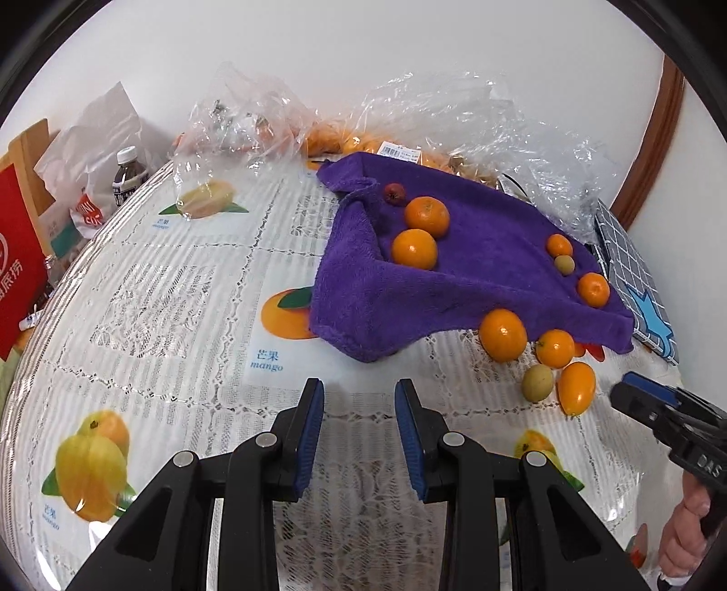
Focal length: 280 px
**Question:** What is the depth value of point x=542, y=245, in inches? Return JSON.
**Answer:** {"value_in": 12.3}

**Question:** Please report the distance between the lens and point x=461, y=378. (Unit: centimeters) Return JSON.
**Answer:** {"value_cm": 16.1}

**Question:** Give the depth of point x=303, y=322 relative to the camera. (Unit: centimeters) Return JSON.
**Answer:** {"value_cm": 16.0}

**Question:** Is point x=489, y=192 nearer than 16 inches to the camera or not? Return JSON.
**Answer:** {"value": true}

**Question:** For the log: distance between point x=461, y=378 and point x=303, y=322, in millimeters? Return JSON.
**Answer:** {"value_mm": 101}

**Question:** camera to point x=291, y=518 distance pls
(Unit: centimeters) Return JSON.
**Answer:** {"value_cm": 9.2}

